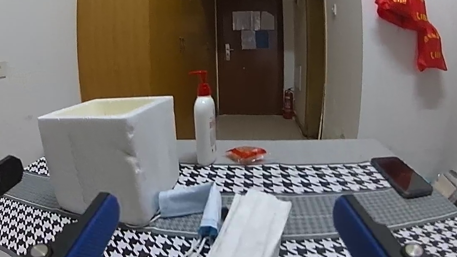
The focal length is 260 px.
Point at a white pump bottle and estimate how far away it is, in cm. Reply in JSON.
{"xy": [204, 128], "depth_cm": 52.9}
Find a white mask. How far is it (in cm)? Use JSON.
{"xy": [246, 240], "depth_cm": 27.0}
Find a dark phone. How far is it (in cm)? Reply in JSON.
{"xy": [399, 176], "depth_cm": 40.8}
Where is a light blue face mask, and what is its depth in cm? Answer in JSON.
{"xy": [185, 200], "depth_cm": 36.9}
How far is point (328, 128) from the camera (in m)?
2.025
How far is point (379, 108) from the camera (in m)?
1.324
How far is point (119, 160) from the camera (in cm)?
31.1
